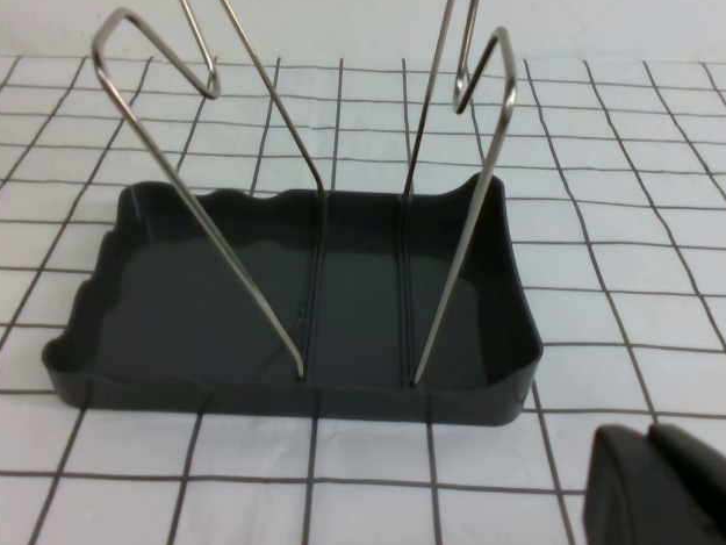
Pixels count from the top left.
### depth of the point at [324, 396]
12 in.

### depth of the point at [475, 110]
21 in.

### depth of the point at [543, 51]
23 in.

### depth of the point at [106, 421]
12 in.

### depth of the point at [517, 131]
20 in.

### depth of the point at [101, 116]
20 in.

